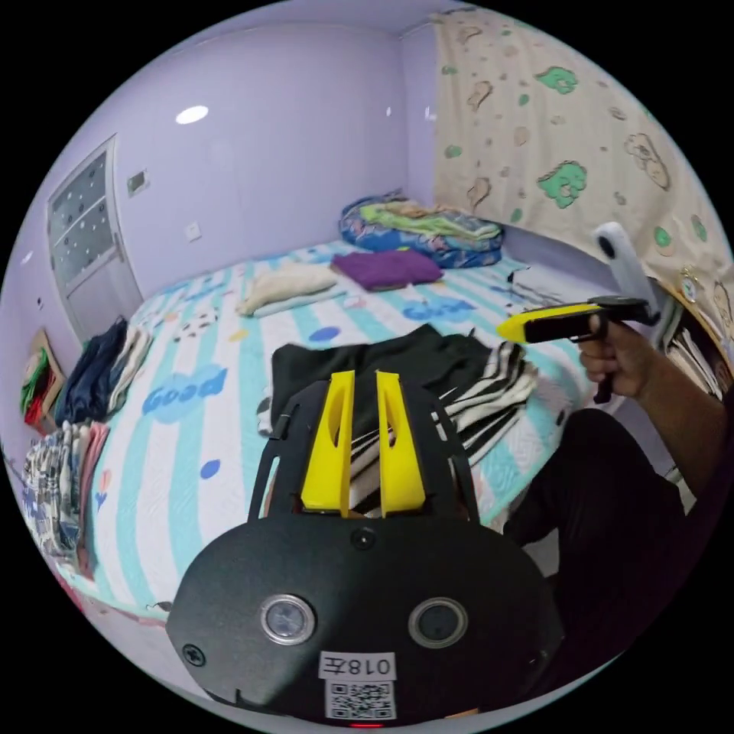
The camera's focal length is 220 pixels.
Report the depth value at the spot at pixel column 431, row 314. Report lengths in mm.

I'd say 645 millimetres.

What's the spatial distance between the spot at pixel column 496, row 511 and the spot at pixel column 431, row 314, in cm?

It's about 55.6 centimetres.

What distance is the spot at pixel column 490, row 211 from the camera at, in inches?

Estimated at 38.3 inches.

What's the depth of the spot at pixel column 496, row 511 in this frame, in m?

0.253 metres or so.

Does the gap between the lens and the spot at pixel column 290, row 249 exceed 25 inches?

Yes

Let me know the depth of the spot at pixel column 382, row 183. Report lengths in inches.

57.2 inches.

